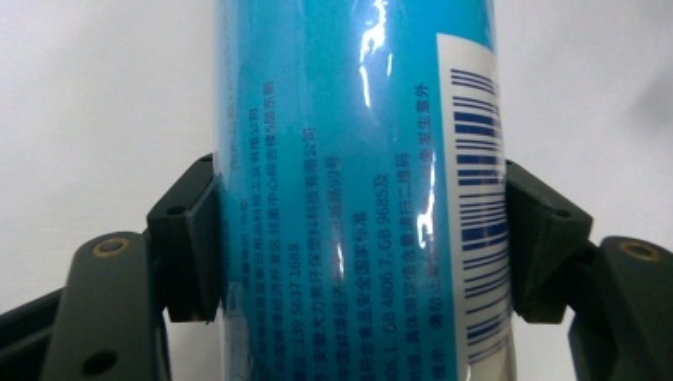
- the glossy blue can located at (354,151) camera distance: 0.067 m
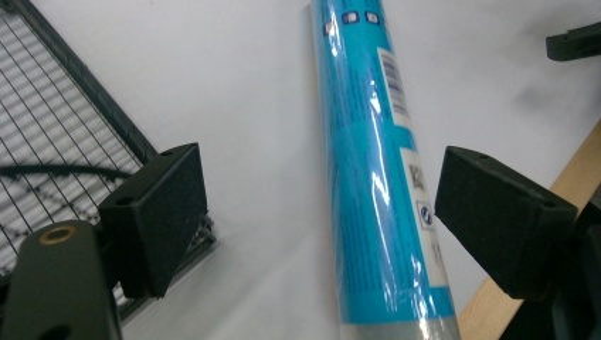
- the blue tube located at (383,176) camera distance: 0.170 m
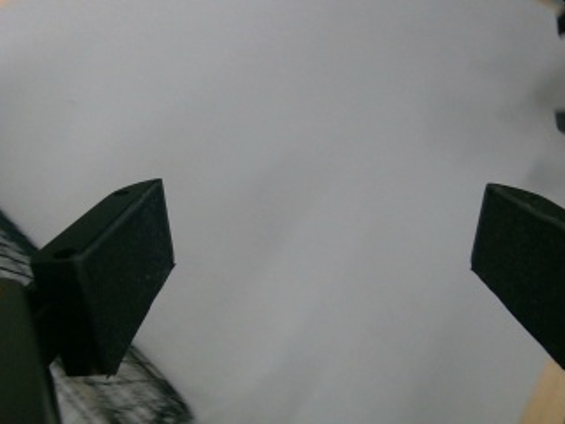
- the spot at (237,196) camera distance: 0.266 m
